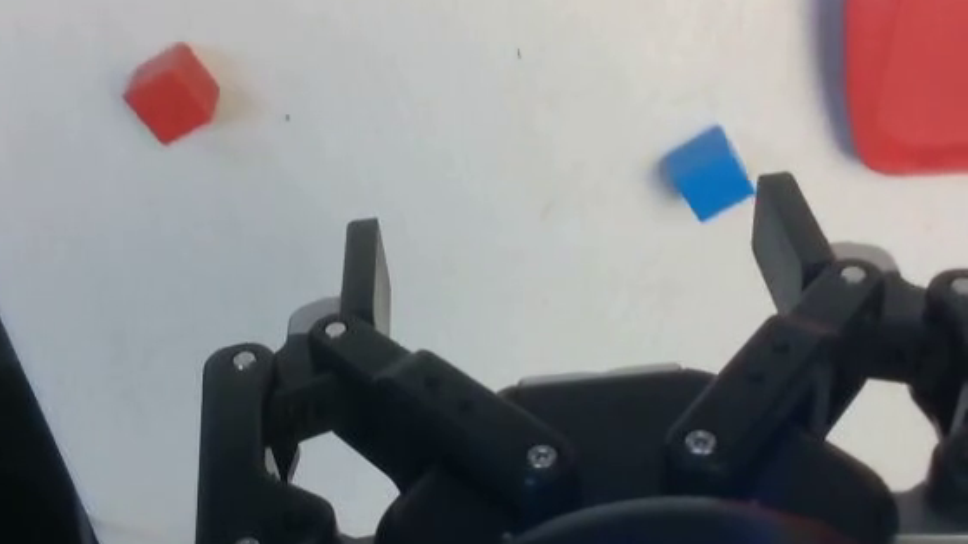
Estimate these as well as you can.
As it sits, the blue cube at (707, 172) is 3.1 cm tall.
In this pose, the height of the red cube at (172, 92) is 3.0 cm.
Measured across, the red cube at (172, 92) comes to 3.8 cm.
